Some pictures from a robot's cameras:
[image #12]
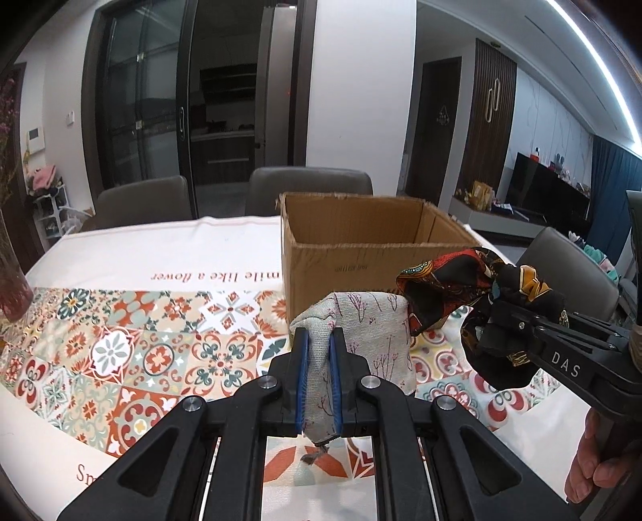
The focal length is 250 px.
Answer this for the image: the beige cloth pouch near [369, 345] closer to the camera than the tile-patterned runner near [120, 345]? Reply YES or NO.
YES
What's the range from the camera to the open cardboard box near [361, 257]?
About 9.0 inches
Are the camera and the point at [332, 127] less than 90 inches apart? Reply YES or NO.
YES
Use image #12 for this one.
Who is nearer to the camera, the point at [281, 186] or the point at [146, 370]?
The point at [146, 370]
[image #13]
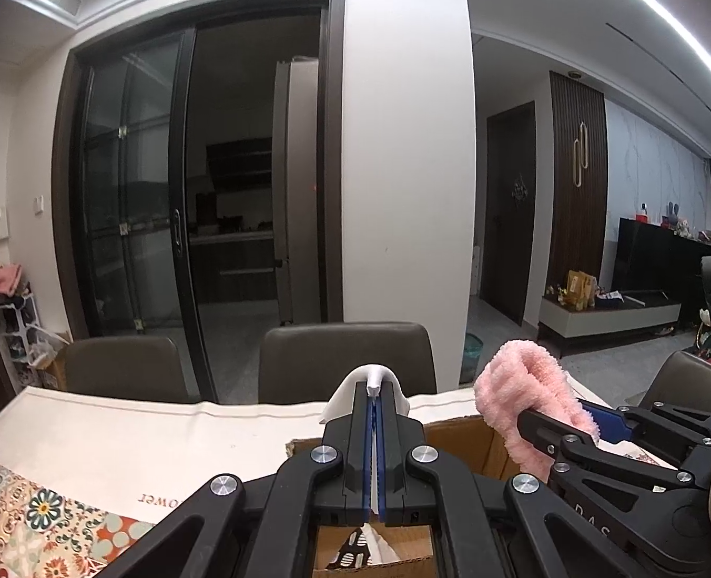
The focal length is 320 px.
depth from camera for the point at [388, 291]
About 55.4 inches
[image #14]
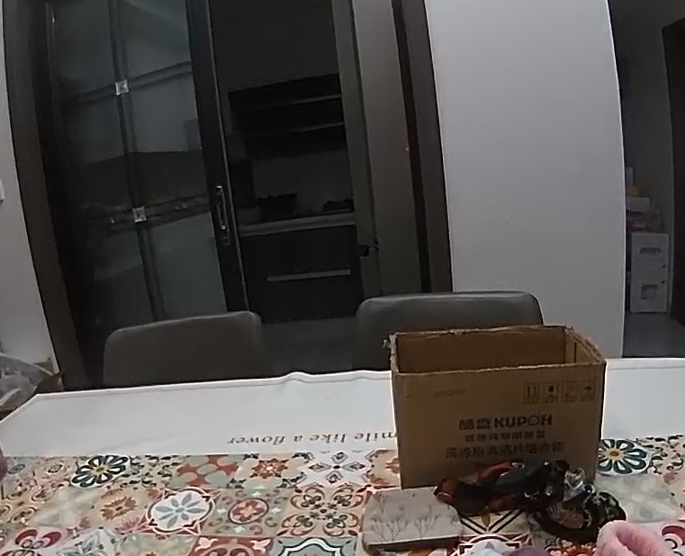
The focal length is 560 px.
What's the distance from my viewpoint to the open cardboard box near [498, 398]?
About 21.5 inches
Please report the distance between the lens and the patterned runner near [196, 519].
About 22.9 inches
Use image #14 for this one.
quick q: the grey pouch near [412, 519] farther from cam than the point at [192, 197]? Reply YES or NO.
NO
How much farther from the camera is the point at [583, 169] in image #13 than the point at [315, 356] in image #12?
75.5 inches
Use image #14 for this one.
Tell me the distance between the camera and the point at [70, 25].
About 73.5 inches
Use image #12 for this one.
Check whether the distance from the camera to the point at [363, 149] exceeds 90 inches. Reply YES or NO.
NO
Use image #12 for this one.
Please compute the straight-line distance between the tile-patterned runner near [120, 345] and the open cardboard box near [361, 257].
About 13.8 inches
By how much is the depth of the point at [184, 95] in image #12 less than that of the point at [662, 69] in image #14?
92.1 inches
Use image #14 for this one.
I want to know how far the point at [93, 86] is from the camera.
About 75.1 inches
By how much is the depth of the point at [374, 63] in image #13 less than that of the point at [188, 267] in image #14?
34.8 inches
